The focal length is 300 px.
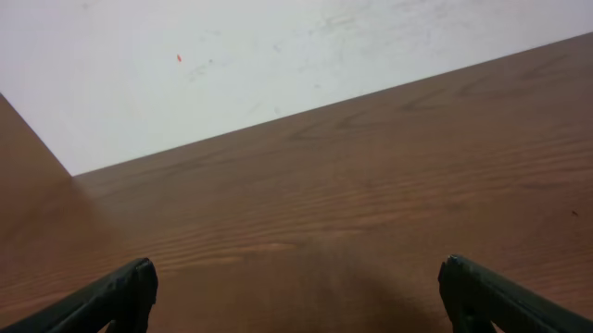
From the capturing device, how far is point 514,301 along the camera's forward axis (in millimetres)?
65

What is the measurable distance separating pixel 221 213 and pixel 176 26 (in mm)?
343

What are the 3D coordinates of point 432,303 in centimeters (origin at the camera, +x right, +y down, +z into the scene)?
(10.3, 10.7, 23.2)

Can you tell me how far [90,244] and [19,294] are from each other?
8.9 cm

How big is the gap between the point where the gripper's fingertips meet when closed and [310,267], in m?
0.207

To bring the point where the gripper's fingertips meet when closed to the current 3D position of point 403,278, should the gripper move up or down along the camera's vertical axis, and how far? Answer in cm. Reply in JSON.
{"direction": "down", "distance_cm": 6.2}

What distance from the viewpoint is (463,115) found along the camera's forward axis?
44.0 centimetres

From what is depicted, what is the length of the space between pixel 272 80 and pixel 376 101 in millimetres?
198

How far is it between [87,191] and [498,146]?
69.2 centimetres

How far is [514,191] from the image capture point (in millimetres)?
299

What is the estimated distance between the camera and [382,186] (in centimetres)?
36.0

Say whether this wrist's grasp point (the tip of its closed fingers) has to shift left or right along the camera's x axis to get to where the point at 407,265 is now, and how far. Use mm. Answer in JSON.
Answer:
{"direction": "right", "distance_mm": 97}

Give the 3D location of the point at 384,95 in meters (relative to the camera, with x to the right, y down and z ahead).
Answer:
(0.161, -0.134, 0.567)

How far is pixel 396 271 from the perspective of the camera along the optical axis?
0.264 metres

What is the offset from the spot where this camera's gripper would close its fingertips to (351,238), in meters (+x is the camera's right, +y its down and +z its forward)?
(0.054, 0.039, 0.213)

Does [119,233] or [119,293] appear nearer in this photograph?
[119,293]

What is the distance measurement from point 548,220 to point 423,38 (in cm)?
39.4

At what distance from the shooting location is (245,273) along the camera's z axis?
30.8cm

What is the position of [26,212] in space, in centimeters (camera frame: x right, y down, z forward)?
(-51.2, 8.5, 55.9)

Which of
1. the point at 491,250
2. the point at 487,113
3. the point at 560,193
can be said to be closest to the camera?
the point at 491,250

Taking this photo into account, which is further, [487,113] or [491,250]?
[487,113]

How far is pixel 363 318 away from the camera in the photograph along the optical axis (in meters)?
0.237

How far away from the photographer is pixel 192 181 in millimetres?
499

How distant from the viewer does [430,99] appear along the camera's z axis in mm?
508

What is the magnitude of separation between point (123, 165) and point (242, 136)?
0.893 feet

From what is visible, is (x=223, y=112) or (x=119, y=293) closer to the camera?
(x=119, y=293)

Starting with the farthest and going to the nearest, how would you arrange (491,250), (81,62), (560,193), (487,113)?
(81,62) → (487,113) → (560,193) → (491,250)
